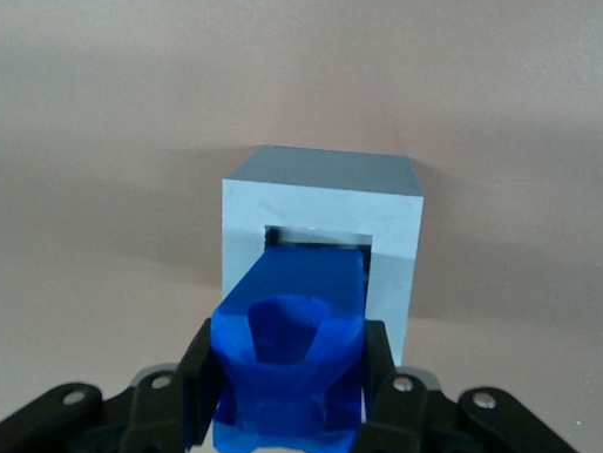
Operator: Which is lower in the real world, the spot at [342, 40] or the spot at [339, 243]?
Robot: spot at [342, 40]
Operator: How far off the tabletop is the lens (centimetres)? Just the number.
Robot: 26.7
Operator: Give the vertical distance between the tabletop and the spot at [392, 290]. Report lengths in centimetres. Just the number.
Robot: 7.4
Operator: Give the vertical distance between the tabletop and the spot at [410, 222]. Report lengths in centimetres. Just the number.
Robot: 7.4
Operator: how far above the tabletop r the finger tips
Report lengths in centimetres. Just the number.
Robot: 13.3
